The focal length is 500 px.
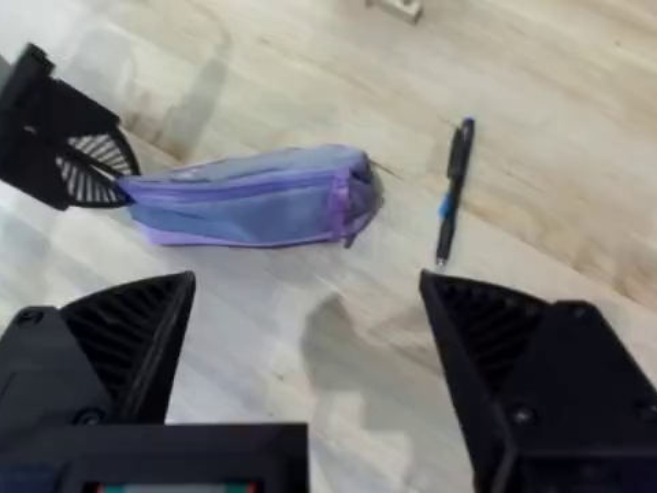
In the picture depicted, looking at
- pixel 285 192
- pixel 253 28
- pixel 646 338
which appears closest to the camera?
pixel 285 192

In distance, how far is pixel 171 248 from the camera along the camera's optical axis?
479mm

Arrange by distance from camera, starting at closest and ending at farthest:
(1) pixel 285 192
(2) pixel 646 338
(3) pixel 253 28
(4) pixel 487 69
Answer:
(1) pixel 285 192, (2) pixel 646 338, (4) pixel 487 69, (3) pixel 253 28

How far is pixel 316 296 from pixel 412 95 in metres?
0.206

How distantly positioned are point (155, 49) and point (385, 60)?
0.779 ft

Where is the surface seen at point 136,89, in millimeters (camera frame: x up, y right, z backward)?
(163, -199, -505)

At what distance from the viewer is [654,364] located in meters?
0.414

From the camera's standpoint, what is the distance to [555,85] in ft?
1.479

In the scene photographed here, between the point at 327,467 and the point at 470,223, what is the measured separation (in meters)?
0.245

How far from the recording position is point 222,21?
19.76 inches

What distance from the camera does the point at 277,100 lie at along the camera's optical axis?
19.02 inches

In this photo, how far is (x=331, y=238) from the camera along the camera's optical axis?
0.427 meters

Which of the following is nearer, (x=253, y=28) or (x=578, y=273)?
(x=578, y=273)

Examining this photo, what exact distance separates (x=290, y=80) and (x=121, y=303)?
0.377 m

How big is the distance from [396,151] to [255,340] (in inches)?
8.52

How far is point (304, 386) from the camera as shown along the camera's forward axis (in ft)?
1.468

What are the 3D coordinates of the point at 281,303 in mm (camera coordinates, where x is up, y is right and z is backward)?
(-52, -44, -459)

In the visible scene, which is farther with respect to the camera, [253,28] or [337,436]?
[253,28]

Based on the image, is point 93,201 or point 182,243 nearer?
point 93,201

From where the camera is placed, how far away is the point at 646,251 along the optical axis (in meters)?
0.425

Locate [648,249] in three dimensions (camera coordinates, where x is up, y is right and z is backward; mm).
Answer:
(-3, 261, -425)

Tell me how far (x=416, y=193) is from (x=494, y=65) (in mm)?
137

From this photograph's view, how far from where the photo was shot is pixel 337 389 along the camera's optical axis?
0.443m
